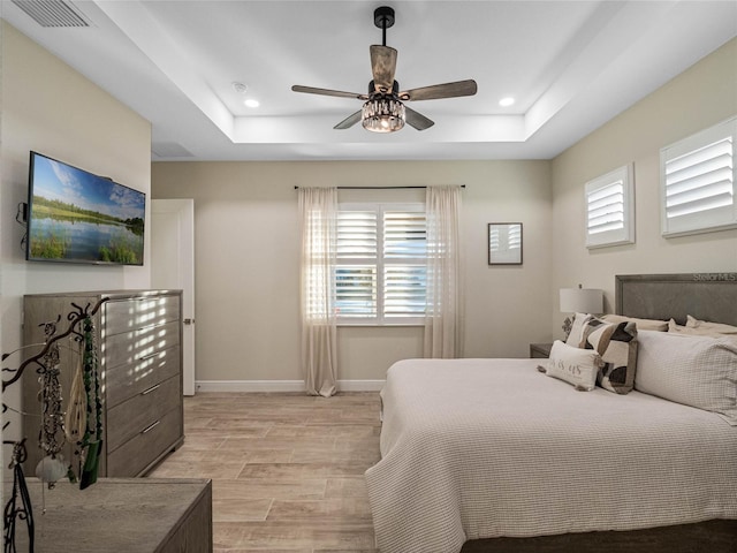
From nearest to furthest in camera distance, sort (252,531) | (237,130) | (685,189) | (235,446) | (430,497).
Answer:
(430,497) → (252,531) → (685,189) → (235,446) → (237,130)

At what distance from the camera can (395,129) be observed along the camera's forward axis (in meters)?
2.73

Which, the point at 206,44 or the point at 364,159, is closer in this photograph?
the point at 206,44

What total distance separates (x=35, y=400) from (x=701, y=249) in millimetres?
4152

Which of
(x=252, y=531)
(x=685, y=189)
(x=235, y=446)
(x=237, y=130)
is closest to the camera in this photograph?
(x=252, y=531)

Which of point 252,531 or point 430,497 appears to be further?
point 252,531

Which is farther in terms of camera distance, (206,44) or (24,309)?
(206,44)

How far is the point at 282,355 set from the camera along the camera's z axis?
4.86 metres

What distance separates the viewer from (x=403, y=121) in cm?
270

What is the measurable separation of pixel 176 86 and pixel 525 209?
3.73 metres

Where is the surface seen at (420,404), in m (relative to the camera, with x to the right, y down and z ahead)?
(0.28, 0.68, 2.23)

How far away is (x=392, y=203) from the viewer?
4.81 m

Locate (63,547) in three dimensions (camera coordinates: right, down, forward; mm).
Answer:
(-786, 700, 1084)

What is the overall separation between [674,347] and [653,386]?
0.79 feet

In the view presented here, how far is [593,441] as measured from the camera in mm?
1849

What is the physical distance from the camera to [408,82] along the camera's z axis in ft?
11.6

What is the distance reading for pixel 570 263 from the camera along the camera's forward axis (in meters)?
4.43

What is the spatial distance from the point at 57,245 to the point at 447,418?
2463 millimetres

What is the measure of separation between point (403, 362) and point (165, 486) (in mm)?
2144

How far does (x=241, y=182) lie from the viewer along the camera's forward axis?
484 centimetres

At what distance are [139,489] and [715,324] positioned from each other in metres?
3.05

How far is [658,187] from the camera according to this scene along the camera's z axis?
3072 millimetres

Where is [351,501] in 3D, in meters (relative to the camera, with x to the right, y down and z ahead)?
(-0.10, 1.37, 2.55)
